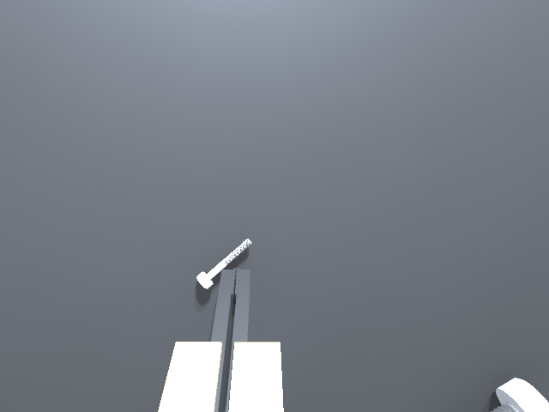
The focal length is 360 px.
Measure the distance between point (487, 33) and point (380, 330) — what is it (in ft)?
0.49

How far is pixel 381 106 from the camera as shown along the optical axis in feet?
0.52

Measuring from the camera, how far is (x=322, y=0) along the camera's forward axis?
0.466ft

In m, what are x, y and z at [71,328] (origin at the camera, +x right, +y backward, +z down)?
(-0.087, -0.155, 0.052)

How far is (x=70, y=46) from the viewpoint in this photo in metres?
0.13

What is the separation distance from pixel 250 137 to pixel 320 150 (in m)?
0.03

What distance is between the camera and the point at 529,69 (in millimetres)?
168

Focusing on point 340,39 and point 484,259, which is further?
point 484,259

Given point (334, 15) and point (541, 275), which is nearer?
point (334, 15)

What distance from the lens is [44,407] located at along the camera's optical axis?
162 millimetres

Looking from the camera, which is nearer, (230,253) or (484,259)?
(230,253)

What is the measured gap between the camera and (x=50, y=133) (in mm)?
135

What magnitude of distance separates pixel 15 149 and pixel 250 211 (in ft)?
0.30

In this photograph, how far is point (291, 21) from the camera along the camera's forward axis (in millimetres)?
142

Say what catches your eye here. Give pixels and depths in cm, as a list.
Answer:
- bolt [208, 276]: 15.7 cm

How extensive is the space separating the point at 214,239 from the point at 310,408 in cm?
10.9

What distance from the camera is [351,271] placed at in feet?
0.58

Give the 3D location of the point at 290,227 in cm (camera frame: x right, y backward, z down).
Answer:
(0.7, -16.4, 0.9)
